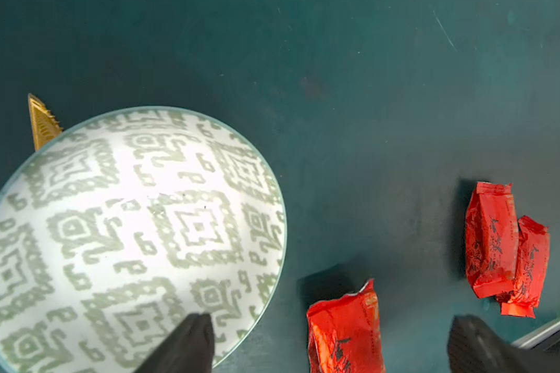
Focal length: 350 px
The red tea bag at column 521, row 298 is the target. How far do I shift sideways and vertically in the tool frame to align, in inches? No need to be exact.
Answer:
You'd move 7 in to the right and 8 in down.
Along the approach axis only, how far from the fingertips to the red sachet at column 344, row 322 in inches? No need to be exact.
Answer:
4 in in the pointing direction.
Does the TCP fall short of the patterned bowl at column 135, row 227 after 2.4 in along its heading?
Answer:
Yes
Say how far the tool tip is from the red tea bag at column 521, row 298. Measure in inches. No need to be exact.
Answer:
I estimate 13 in.
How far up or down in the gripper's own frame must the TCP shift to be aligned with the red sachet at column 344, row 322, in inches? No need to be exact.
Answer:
The up/down offset of the red sachet at column 344, row 322 from the tool axis, in gripper coordinates, is 5 in down.
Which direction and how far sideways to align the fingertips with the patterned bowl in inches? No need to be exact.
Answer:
It's 4 in to the left.
